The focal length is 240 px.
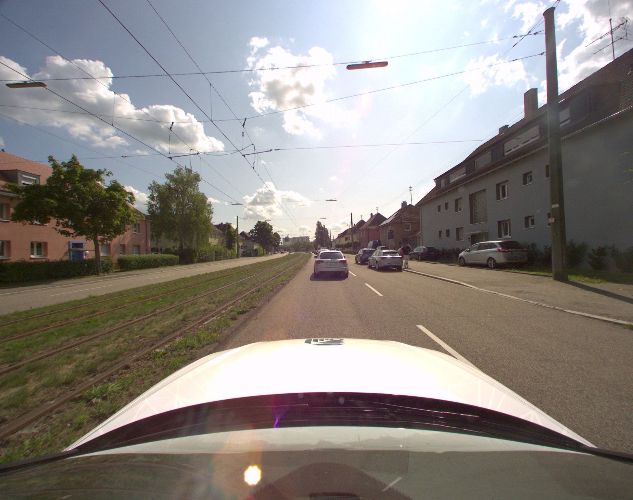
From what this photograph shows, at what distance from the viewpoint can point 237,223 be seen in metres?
60.0

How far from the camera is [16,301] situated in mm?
9475

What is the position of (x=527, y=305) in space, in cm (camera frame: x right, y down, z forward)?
(542, 146, 621)

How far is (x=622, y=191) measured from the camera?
10405 mm

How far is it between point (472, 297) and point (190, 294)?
9152mm

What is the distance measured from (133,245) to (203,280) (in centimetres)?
2599

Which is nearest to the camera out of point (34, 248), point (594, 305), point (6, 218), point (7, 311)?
point (594, 305)

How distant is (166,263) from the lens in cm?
3120

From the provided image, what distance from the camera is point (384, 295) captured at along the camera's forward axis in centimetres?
759

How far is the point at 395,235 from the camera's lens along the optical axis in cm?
4060

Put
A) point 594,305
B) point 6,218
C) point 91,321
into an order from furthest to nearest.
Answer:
point 6,218 > point 594,305 > point 91,321

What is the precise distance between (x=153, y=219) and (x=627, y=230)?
46.5 metres

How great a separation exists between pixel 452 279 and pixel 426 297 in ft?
14.1

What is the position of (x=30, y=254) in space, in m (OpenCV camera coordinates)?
(-24.10, 0.44, 19.66)

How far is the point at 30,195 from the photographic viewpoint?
1717 cm

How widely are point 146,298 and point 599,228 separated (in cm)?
1954

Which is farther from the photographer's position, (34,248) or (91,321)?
(34,248)

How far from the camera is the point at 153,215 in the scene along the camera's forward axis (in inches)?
1447

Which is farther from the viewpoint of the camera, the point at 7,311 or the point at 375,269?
the point at 375,269

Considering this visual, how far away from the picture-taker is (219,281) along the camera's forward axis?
11691mm

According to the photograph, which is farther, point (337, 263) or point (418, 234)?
point (418, 234)

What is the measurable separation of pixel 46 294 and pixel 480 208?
28.4m

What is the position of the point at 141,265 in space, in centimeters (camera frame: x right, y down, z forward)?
(-2018, 192, 2658)
